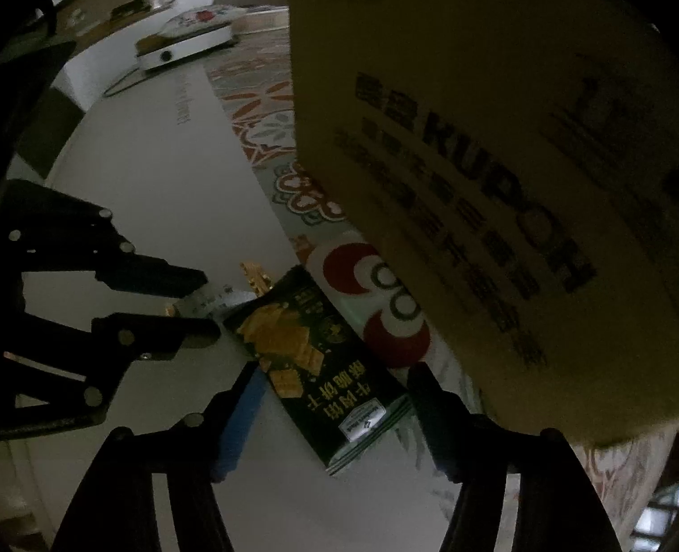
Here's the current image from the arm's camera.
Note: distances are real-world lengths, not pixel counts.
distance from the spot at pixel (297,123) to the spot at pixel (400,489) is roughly 208 millimetres
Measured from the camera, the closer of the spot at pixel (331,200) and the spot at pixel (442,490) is the spot at pixel (442,490).
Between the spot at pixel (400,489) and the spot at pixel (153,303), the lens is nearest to the spot at pixel (400,489).
